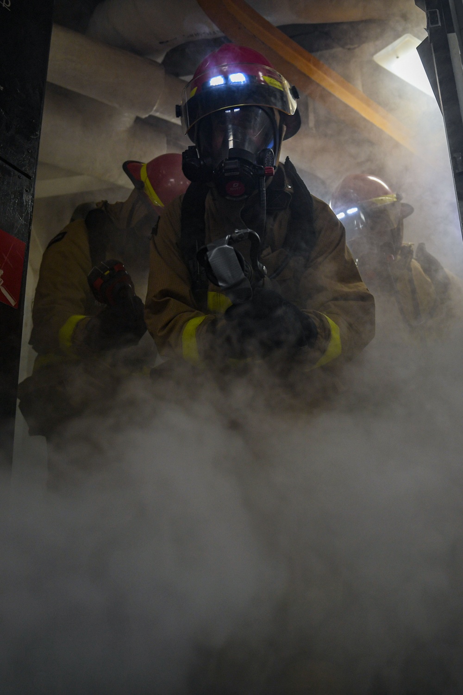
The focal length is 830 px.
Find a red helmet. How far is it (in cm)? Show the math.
Location: (237, 88)
Edges: (186, 85), (296, 91)
Apparent span = √((296 - 186)² + (91 - 85)²) = 110 px
Physical span ≈ 26.9 cm
Distance = focal length · physical span / apparent span = 830 · 26.9 / 110 = 203.0 cm
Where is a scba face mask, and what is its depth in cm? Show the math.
Location: (234, 150)
Edges: (197, 180), (277, 115)
Apparent span = √((277 - 197)² + (180 - 115)²) = 103 px
Physical span ≈ 24.5 cm
Distance = focal length · physical span / apparent span = 830 · 24.5 / 103 = 197.4 cm
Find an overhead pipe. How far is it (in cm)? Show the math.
Location: (112, 76)
Edges: (51, 49), (177, 102)
Apparent span = √((177 - 51)² + (102 - 49)²) = 137 px
Physical span ≈ 44.6 cm
Distance = focal length · physical span / apparent span = 830 · 44.6 / 137 = 270.2 cm
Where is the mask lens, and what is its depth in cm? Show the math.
Location: (235, 133)
Edges: (197, 141), (275, 123)
Apparent span = √((275 - 197)² + (141 - 123)²) = 80 px
Physical span ≈ 19.2 cm
Distance = focal length · physical span / apparent span = 830 · 19.2 / 80 = 199.2 cm
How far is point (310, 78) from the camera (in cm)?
268.5
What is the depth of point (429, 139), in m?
2.867
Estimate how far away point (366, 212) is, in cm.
268.4
